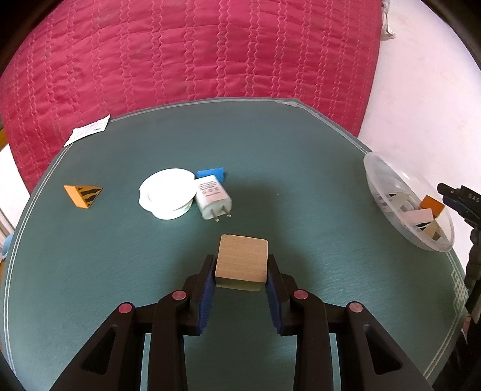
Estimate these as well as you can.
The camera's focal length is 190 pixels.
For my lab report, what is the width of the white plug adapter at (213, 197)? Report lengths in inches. 1.2 in
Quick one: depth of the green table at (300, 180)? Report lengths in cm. 24.1 cm
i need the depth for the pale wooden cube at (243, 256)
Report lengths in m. 0.107 m
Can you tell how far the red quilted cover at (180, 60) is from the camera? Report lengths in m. 0.396 m
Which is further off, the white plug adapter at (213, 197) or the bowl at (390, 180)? the bowl
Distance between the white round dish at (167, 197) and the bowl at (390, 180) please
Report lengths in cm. 38.2 cm
